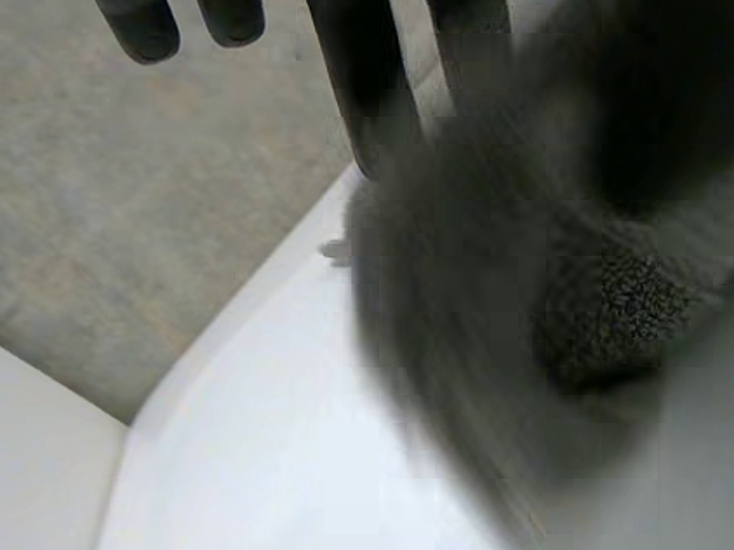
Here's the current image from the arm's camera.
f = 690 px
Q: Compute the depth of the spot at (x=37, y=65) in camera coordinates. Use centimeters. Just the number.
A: 57.4
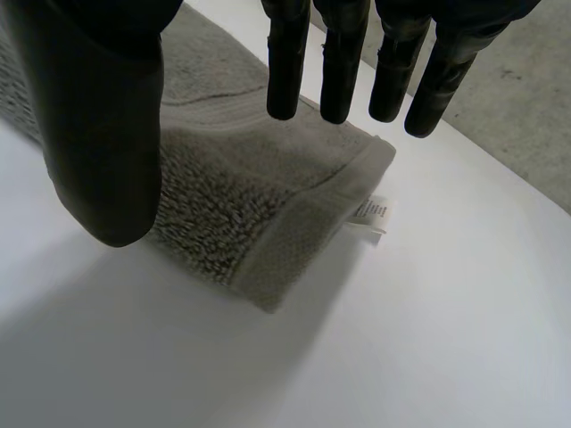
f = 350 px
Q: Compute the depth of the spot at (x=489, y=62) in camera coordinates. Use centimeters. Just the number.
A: 53.7
